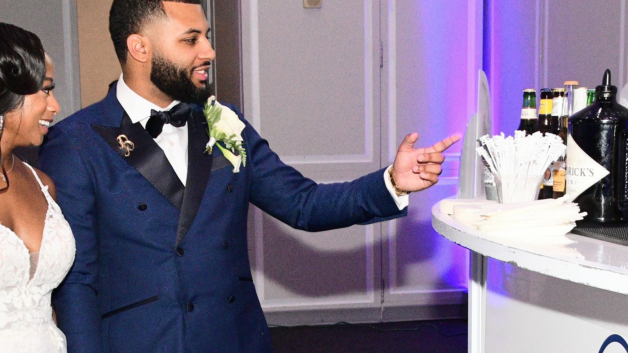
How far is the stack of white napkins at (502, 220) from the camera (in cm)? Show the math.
Edges: (442, 214), (582, 212)
Actual size ≈ 25.0 cm
Size in the image = √((582 - 442)² + (214 - 212)²) = 140 px
Focal length ≈ 1050 px
Distance = focal length · actual size / size in the image = 1050 · 25.0 / 140 = 187.5 cm
